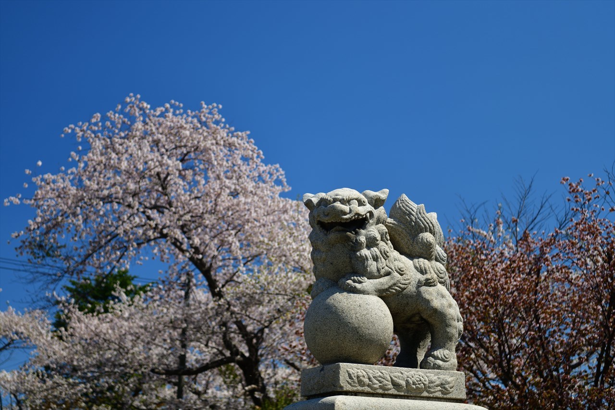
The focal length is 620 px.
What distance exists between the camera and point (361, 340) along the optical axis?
4.46 m

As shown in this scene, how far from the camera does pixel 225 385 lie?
52.3 feet

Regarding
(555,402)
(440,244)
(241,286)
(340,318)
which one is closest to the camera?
(340,318)

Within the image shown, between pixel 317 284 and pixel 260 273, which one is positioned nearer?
pixel 317 284

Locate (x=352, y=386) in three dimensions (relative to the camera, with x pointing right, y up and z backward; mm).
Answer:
(317, -1278, -4387)

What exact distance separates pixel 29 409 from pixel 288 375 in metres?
9.30

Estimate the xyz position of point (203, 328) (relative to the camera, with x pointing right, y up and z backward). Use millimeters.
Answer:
(-2220, -2637, -13328)

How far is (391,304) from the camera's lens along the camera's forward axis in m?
4.90

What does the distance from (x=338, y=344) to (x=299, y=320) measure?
8848 mm

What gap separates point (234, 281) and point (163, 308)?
67.5 inches

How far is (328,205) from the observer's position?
477cm

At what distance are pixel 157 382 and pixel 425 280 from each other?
11.6 meters

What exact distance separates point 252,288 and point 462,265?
5.15 m

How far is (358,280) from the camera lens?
183 inches

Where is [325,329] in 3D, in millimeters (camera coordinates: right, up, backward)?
(127, -900, -4512)

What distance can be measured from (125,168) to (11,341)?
14019 millimetres

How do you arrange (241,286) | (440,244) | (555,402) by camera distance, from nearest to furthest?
(440,244) < (555,402) < (241,286)

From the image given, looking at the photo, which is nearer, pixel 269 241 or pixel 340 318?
pixel 340 318

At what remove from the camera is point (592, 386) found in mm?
8539

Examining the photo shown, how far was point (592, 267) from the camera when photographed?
994cm

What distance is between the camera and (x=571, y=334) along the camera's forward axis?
9.53m

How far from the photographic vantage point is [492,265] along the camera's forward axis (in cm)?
1008

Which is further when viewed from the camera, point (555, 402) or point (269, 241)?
point (269, 241)
